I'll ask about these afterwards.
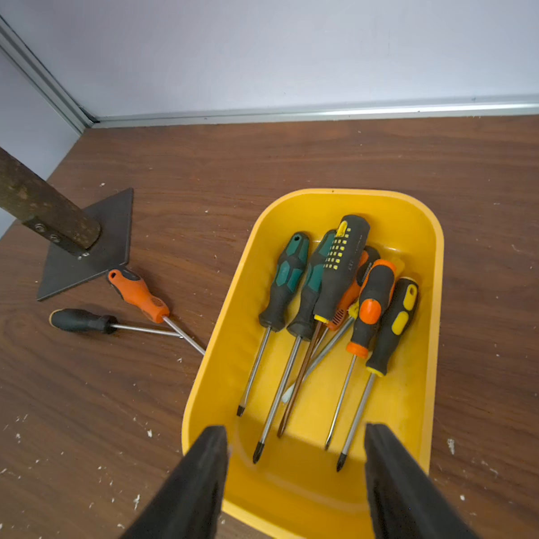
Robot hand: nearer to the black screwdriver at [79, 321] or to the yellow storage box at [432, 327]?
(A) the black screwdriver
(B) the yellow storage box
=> (B) the yellow storage box
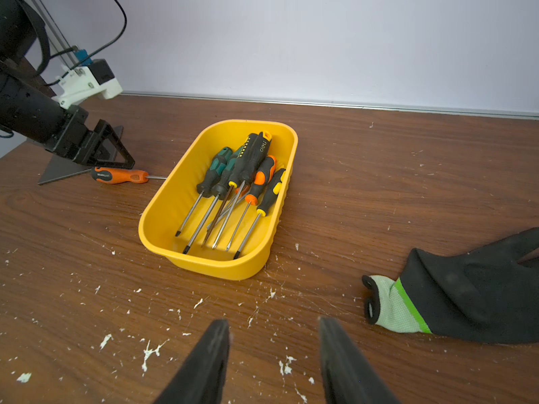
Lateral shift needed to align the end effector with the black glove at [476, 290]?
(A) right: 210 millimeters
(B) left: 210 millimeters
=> (A) right: 210 millimeters
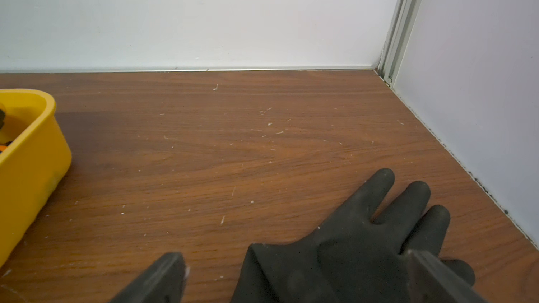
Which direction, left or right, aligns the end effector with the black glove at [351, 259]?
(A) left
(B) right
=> (B) right
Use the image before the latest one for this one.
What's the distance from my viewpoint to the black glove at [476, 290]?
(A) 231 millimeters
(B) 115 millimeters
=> (A) 231 millimeters
